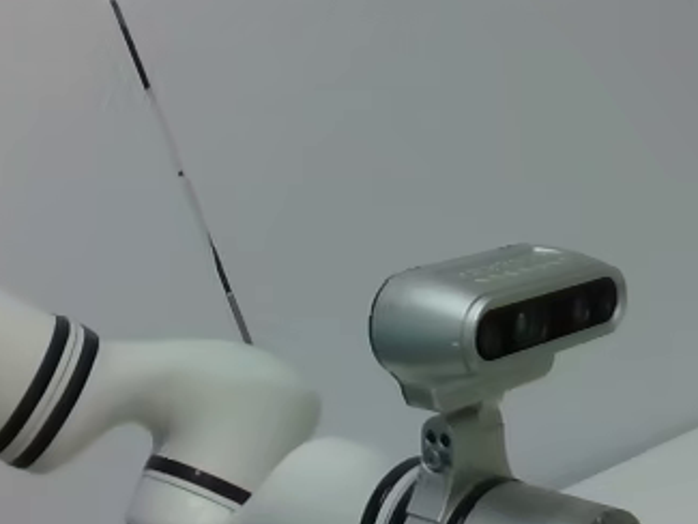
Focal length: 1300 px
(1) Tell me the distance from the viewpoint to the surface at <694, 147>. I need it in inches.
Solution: 36.8
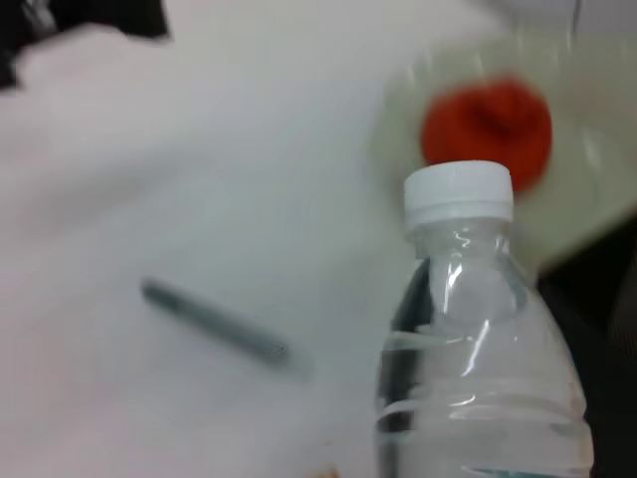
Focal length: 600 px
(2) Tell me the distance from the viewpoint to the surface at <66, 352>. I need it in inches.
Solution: 15.1
